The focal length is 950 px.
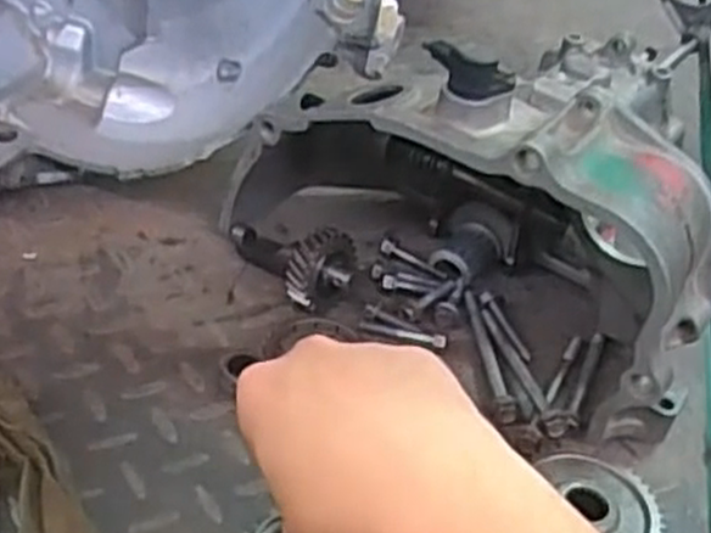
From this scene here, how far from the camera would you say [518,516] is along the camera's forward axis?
0.905ft

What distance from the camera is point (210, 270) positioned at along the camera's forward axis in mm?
600

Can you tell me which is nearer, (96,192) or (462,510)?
(462,510)

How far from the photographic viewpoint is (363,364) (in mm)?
334

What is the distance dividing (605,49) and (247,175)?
0.306 metres

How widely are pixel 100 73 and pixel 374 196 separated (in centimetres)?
20.7

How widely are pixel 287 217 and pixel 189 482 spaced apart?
23.5 centimetres

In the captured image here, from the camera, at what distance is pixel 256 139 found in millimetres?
558

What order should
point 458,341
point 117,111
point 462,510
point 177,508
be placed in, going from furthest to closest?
1. point 117,111
2. point 458,341
3. point 177,508
4. point 462,510

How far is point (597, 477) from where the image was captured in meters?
0.482

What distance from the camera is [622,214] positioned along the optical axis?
17.60 inches

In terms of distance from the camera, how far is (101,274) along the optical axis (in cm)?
58.4

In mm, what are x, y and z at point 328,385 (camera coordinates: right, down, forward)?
(-9, 40, 325)

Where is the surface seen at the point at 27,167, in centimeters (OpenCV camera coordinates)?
(-21.3, -6.4, 61.1)

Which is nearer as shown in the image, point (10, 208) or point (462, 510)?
point (462, 510)

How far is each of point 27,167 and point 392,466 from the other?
0.411m

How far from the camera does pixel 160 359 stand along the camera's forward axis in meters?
0.533

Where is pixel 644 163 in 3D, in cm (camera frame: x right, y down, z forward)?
(14.6, -5.2, 49.0)

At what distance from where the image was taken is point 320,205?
66.6 cm

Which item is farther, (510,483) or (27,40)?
(27,40)

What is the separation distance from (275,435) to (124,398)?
0.686ft

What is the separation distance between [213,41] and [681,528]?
395 millimetres

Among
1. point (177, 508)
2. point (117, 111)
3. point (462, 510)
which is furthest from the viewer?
point (117, 111)
